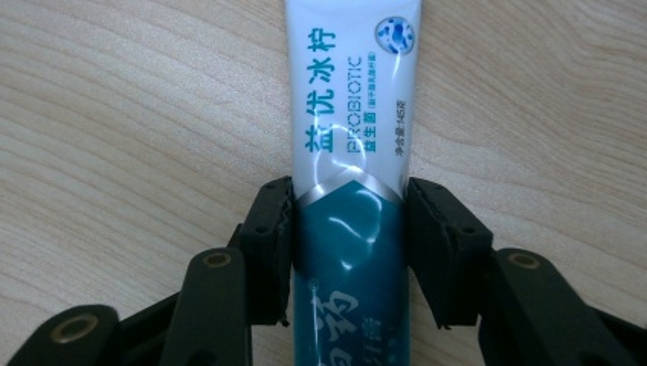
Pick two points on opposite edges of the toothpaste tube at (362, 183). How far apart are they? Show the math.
Real span: about 2.8 cm
Opposite edges: (293, 183), (403, 183)
Apparent span = 403 - 293 = 110 px
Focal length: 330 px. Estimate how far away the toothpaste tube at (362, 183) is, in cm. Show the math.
Depth = focal length * real span / apparent span = 330 * 2.8 / 110 = 8.4 cm
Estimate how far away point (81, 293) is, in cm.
11.2
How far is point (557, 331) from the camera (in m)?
0.05
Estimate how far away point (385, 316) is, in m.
0.08
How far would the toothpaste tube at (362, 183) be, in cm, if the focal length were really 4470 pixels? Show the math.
Depth = focal length * real span / apparent span = 4470 * 2.8 / 110 = 113.8 cm
